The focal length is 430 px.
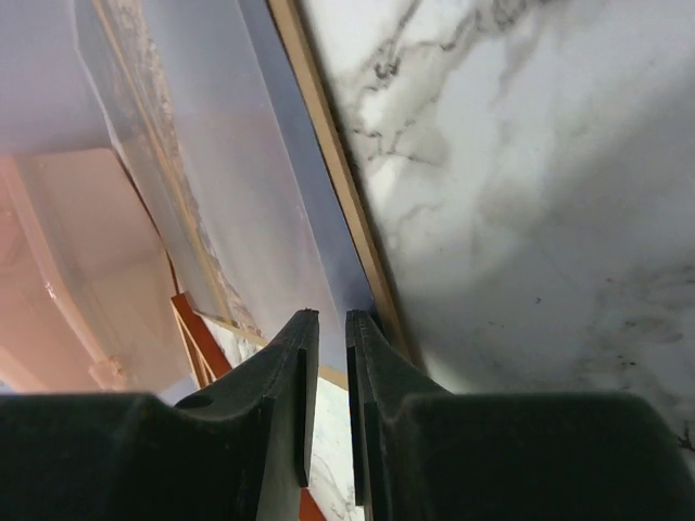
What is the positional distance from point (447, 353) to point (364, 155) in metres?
0.065

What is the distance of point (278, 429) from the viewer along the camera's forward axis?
2.67 inches

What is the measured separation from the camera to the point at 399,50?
100mm

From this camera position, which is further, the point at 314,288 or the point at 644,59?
the point at 314,288

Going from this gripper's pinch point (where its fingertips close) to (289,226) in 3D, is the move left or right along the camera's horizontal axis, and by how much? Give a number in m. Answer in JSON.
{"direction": "left", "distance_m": 0.021}

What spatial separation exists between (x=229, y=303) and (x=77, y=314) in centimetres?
23.1

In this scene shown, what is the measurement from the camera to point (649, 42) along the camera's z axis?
0.201ft

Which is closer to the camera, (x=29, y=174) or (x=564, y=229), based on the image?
(x=564, y=229)

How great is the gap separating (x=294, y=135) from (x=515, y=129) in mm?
88

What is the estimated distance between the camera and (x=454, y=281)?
11.5 cm

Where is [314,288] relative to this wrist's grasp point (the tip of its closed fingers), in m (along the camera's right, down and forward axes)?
(-0.010, -0.008, 0.044)

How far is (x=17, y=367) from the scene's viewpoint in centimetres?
48.9

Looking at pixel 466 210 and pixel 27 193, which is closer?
pixel 466 210

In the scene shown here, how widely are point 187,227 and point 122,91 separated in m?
0.130

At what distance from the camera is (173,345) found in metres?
0.666

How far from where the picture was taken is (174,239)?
1.371ft

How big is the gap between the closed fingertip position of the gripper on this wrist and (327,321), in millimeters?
48

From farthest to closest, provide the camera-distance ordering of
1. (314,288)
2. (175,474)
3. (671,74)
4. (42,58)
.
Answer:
(42,58), (314,288), (671,74), (175,474)

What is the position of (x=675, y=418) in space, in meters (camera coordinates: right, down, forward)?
(0.061, 0.029, 0.079)

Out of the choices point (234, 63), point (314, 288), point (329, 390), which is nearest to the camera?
point (234, 63)

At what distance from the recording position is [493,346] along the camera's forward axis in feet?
0.369

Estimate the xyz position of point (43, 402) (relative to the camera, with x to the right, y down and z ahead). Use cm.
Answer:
(-2.5, 1.1, 3.4)

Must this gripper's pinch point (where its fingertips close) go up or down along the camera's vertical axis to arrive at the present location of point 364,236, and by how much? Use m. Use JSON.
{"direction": "up", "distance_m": 0.028}

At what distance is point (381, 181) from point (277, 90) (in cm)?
5.7

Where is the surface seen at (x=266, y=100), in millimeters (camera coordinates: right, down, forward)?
(-32, -61, 160)

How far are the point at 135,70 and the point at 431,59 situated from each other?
273 millimetres

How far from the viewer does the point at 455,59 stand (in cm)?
8.8
